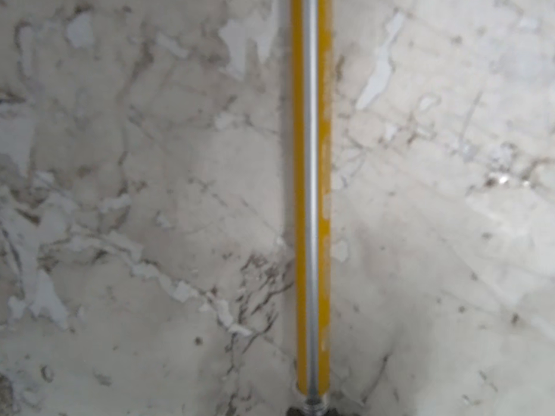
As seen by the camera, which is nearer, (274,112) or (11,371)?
(274,112)

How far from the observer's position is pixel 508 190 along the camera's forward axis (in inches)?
2.94

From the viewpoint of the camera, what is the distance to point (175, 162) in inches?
3.46

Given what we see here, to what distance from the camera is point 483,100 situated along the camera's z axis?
0.07 meters

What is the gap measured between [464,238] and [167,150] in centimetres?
6.5

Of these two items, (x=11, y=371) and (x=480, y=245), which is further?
(x=11, y=371)

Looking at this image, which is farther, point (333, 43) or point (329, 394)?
point (329, 394)

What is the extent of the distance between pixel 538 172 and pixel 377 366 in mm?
53

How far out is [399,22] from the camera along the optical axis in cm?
7.0

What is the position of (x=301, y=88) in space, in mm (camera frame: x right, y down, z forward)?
(5, -20, 73)

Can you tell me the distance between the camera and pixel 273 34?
0.08 meters

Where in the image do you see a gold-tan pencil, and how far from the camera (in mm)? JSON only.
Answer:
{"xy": [309, 123], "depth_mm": 74}

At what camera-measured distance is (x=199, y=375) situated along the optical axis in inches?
4.12

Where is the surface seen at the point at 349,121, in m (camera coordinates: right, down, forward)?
(0.014, -0.016, 0.078)

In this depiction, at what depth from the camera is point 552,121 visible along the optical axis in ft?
0.23

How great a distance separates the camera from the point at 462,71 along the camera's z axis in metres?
0.07

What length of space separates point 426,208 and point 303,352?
40 mm
